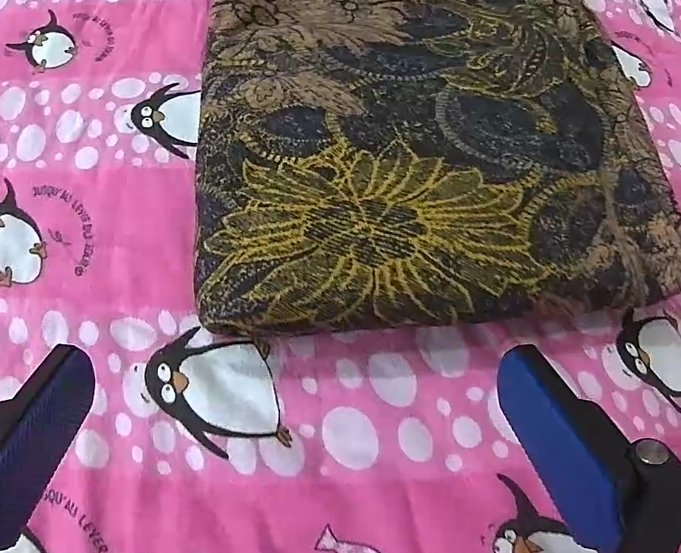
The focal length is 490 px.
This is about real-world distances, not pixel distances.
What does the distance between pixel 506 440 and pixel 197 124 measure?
200 millimetres

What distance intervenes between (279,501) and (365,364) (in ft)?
0.192

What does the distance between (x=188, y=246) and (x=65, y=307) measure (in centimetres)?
5.8

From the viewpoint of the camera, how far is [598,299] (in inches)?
6.42

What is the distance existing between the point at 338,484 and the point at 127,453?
7.4 cm

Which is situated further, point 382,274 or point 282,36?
point 282,36

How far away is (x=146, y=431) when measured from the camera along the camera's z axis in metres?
0.159

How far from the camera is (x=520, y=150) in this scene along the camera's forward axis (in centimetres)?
18.1

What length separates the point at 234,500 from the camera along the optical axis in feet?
0.493

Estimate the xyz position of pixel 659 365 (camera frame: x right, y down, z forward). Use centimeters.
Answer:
(13.7, 4.3, 17.6)

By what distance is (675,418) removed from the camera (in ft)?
0.541

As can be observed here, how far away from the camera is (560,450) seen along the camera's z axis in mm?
84

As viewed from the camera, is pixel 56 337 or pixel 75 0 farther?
pixel 75 0

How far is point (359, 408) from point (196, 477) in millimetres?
62

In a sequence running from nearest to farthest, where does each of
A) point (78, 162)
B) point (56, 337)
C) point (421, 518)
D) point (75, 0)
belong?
1. point (421, 518)
2. point (56, 337)
3. point (78, 162)
4. point (75, 0)

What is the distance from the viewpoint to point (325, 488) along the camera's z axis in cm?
15.4

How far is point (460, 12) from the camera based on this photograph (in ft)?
0.765

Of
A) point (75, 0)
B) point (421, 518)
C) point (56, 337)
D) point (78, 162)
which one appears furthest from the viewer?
point (75, 0)

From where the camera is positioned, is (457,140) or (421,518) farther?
(457,140)

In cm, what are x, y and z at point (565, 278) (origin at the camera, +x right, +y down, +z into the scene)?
(7.9, 0.3, 16.0)

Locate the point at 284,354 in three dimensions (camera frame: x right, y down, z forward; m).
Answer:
(-0.020, 0.029, 0.178)

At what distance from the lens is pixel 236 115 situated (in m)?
0.190

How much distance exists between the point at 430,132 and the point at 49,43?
0.237 metres
